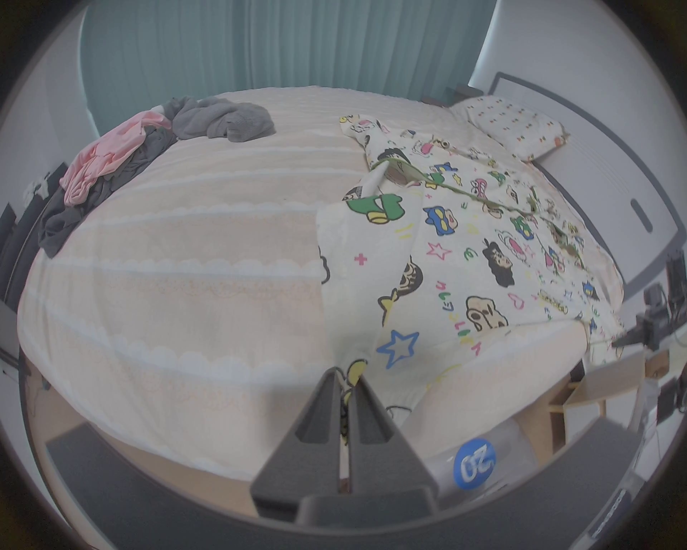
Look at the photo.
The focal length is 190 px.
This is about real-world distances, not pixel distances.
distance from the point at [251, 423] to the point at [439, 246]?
Just about 0.195 m.

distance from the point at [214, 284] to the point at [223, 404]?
Just about 0.086 m.

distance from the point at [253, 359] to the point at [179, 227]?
Just about 0.163 m.

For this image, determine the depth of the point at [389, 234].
I'd say 0.114 m.

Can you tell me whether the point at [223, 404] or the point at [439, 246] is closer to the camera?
The point at [223, 404] is closer to the camera.

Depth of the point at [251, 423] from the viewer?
I'd say 0.085 m.

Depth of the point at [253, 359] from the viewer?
Depth: 0.104 m.

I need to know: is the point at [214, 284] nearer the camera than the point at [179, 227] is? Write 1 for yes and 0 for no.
1

